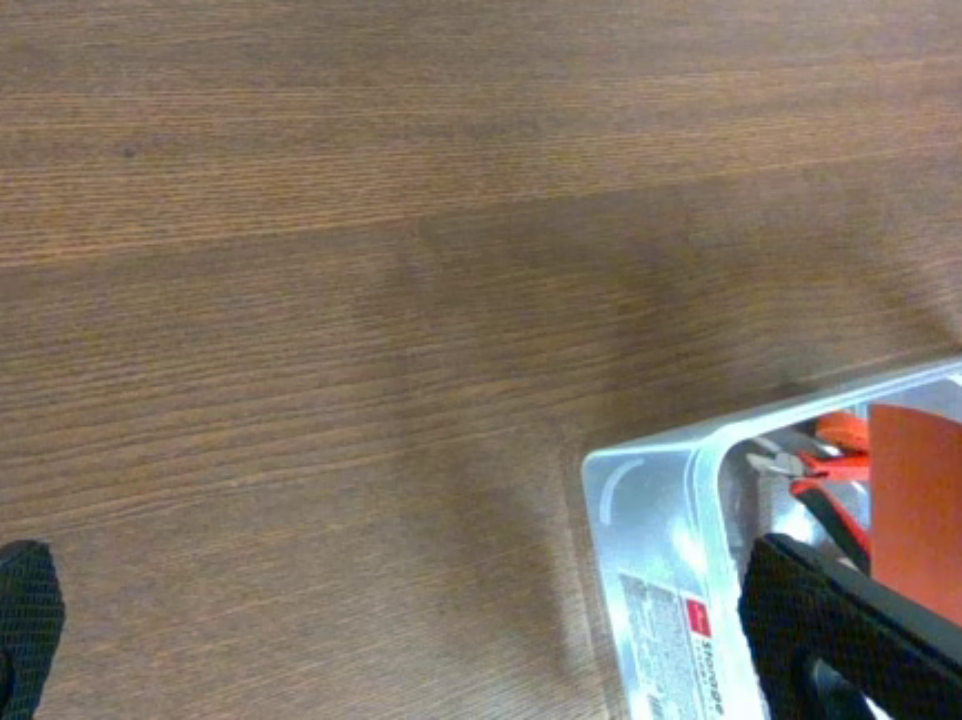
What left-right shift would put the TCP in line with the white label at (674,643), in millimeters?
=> right by 103
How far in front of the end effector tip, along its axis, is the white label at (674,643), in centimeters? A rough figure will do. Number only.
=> 12
